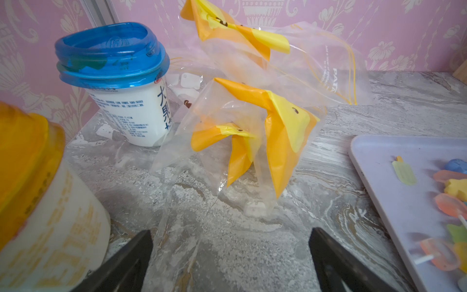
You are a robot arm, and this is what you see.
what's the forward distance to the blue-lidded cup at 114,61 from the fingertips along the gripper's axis It's 0.09 metres.
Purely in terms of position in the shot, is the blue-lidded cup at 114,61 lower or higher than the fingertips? The blue-lidded cup at 114,61 is higher in the shot.
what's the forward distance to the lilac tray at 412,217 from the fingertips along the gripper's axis It's 0.05 metres.
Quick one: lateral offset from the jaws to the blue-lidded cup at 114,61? Should be 0.10 metres left.
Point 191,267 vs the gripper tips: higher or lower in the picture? Point 191,267 is lower in the picture.
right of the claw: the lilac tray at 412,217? Yep
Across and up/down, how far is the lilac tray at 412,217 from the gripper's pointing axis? It's 0.17 metres right and 0.04 metres down.
